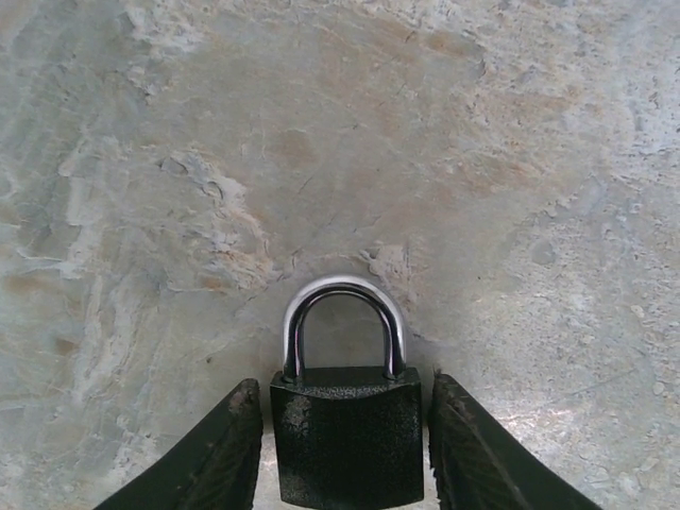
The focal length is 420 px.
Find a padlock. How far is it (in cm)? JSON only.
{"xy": [346, 441], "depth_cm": 8.9}
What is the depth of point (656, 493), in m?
0.10
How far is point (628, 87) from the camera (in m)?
0.08
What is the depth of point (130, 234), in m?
0.09
